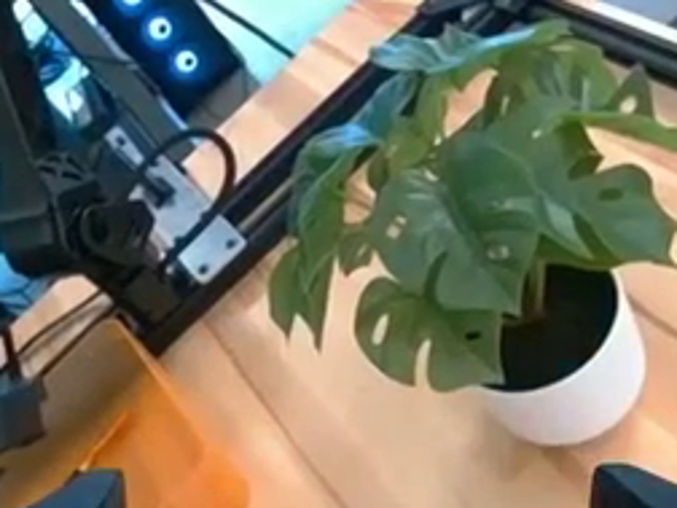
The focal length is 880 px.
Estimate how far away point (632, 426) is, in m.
0.486
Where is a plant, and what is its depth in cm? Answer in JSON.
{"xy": [490, 184], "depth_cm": 33.7}
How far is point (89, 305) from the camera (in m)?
0.780
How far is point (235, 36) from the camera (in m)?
2.461
